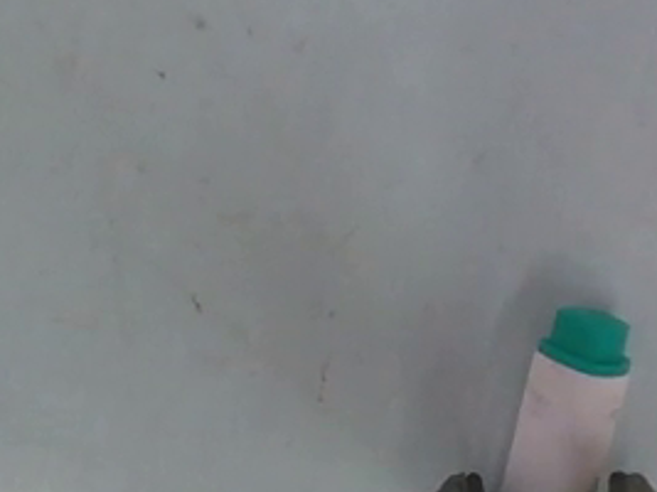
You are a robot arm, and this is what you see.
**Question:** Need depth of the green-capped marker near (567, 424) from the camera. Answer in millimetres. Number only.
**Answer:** 138

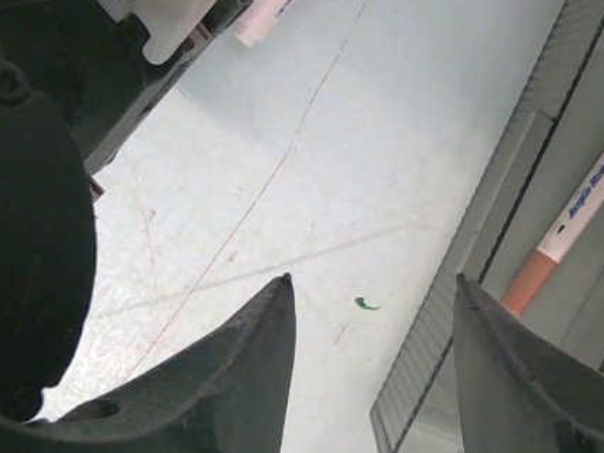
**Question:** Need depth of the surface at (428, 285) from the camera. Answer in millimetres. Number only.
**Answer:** 285

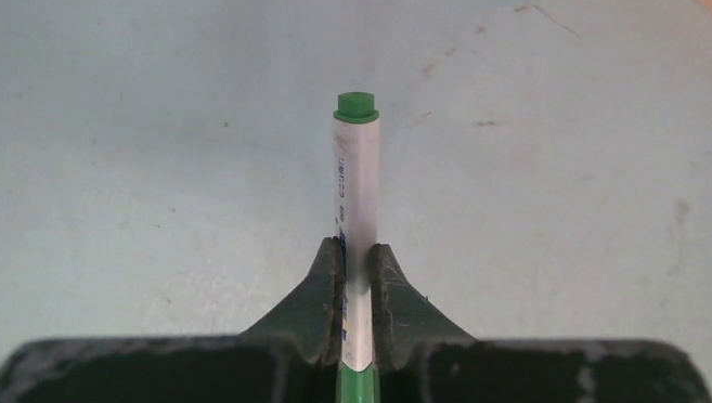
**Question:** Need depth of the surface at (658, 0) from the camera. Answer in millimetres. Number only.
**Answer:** 198

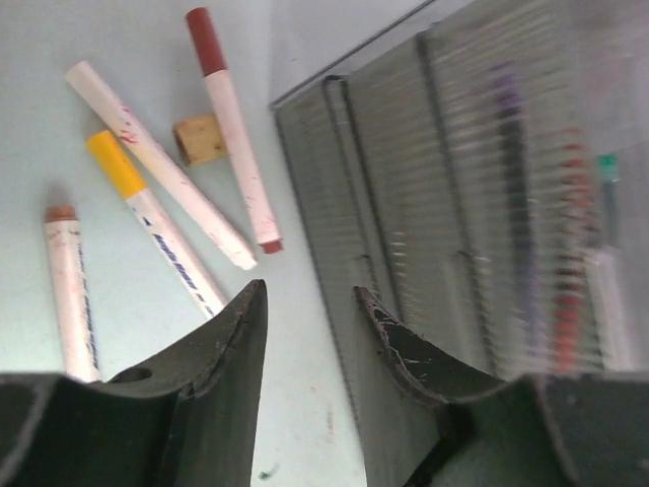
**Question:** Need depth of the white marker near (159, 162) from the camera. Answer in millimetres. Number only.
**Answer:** 202

